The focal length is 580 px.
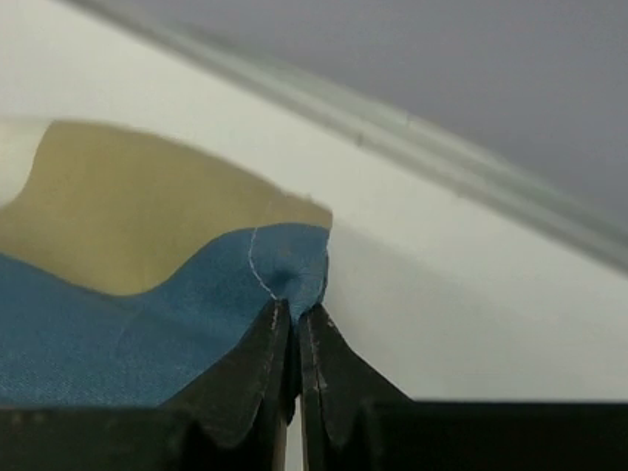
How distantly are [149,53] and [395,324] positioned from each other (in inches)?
14.28

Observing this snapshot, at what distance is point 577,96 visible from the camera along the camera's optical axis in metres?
0.402

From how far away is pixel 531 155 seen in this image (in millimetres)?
470

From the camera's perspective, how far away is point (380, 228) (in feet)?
1.637

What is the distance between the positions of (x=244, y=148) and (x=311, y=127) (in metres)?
0.066

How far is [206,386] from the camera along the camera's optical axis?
3.48 inches

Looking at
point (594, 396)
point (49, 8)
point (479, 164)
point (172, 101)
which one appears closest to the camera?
point (594, 396)

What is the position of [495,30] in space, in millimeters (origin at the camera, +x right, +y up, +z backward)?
(122, 138, -392)

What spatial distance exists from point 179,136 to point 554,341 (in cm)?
36.5

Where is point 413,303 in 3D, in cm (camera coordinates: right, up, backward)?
(7.9, -5.4, -46.9)

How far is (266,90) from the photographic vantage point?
0.567 metres

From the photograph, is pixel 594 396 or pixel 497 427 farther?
pixel 594 396

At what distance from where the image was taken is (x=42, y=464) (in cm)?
3.1

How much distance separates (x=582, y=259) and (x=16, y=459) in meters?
0.526

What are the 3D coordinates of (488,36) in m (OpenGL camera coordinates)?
(0.119, 0.136, -0.399)

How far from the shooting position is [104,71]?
566mm

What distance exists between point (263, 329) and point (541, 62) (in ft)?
1.146

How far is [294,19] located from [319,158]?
12.1 centimetres

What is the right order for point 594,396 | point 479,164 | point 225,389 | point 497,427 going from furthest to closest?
point 479,164 > point 594,396 > point 225,389 > point 497,427

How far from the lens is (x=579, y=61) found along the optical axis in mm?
379

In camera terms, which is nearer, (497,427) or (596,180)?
(497,427)

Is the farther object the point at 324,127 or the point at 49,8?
the point at 49,8

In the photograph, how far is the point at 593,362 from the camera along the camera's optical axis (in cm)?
45.5
